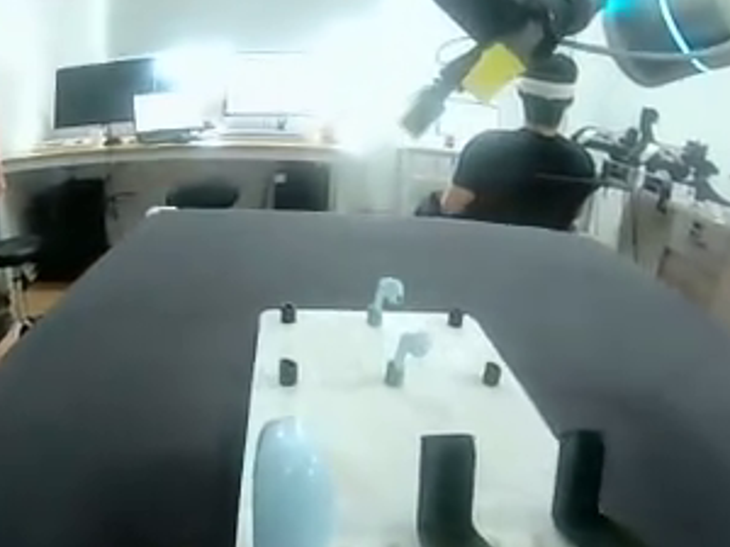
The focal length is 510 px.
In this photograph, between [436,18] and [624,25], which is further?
[436,18]

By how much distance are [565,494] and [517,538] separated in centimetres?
2.6

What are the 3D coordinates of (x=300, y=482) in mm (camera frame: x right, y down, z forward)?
(-18, 58, 133)

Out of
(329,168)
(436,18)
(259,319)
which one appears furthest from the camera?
(436,18)

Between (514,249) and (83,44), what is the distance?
272.0cm

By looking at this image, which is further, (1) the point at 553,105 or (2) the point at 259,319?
(1) the point at 553,105

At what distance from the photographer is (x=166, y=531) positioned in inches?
6.70

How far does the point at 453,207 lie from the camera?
1728 millimetres

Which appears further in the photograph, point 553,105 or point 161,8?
point 161,8

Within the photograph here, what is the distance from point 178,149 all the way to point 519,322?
1814 millimetres

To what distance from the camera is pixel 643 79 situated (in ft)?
1.444

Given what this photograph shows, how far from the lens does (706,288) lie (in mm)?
1556

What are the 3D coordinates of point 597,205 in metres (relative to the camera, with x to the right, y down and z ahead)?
(1.142, -0.376, 2.350)

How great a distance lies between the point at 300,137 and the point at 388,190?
2.106 feet

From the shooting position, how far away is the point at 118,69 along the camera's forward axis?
6.981 ft

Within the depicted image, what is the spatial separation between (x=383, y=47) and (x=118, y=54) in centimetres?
139.5

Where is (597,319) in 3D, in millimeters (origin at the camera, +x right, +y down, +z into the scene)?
(212, 35, 433)

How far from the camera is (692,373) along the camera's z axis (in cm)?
35.0

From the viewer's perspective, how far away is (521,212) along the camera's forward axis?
1629 mm

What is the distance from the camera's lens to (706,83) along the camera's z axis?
8.219ft

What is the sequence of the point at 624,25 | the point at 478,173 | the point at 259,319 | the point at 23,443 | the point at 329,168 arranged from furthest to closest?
the point at 329,168 > the point at 478,173 > the point at 624,25 > the point at 259,319 > the point at 23,443

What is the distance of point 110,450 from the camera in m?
0.212

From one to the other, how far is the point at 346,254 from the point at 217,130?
6.366 feet
